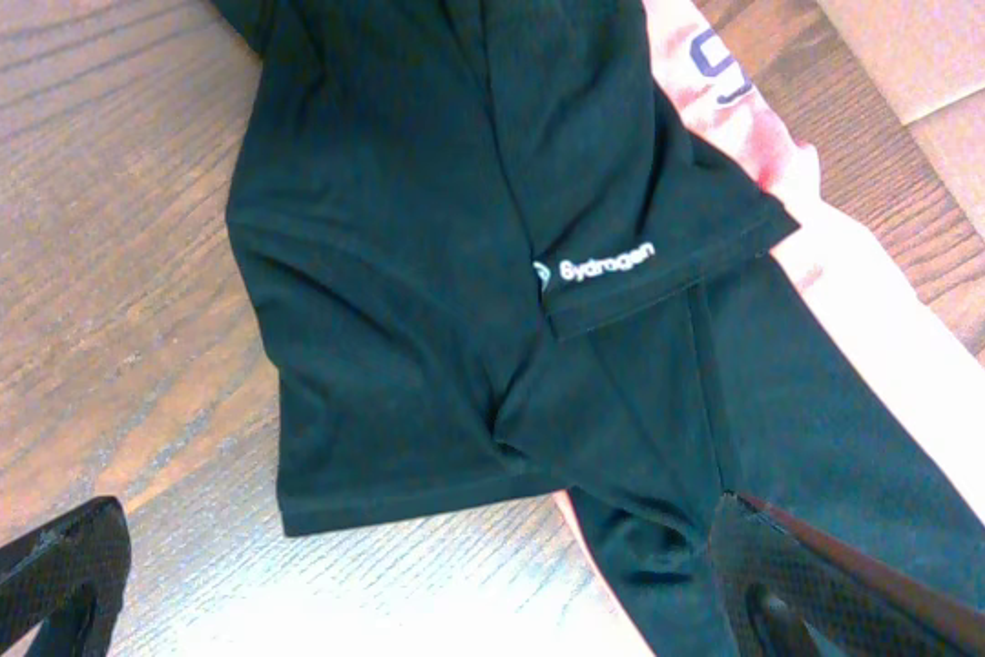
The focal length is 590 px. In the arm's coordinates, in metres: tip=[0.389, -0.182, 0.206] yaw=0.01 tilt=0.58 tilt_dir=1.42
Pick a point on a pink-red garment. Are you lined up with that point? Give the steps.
Pink-red garment: pixel (916, 365)
Where the gripper would land: (374, 453)
Offset right in the picture: about 0.307 m
Offset up in the picture: about 0.047 m
Picture right, in the arm's axes = (cos(yaw), sin(yaw)) = (cos(0.01), sin(0.01)) = (1.000, 0.010)
Picture up, in the arm's axes = (-sin(yaw), cos(yaw)) = (-0.010, 1.000)
Move = offset right * picture right + offset up * picture up = 0.307 * (1.000, 0.010) + 0.047 * (-0.010, 1.000) = (0.307, 0.050) m
Goal = tip + move = (0.389, -0.182) + (0.307, 0.050) = (0.696, -0.132) m
Length of the move = sqrt(0.307^2 + 0.050^2) = 0.311 m
Lined up (within 0.02 m)? 0.311 >= 0.02, so no
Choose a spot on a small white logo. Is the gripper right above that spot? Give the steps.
Small white logo: pixel (599, 265)
Where the gripper would land: (374, 453)
Offset right in the picture: about 0.113 m
Offset up in the picture: about 0.095 m
Picture right, in the arm's axes = (cos(yaw), sin(yaw)) = (cos(0.01), sin(0.01)) = (1.000, 0.010)
Picture up, in the arm's axes = (-sin(yaw), cos(yaw)) = (-0.010, 1.000)
Move = offset right * picture right + offset up * picture up = 0.113 * (1.000, 0.010) + 0.095 * (-0.010, 1.000) = (0.112, 0.096) m
Goal = tip + move = (0.389, -0.182) + (0.112, 0.096) = (0.501, -0.086) m
Length of the move = sqrt(0.112^2 + 0.096^2) = 0.148 m
Lined up (within 0.02 m)? 0.148 >= 0.02, so no
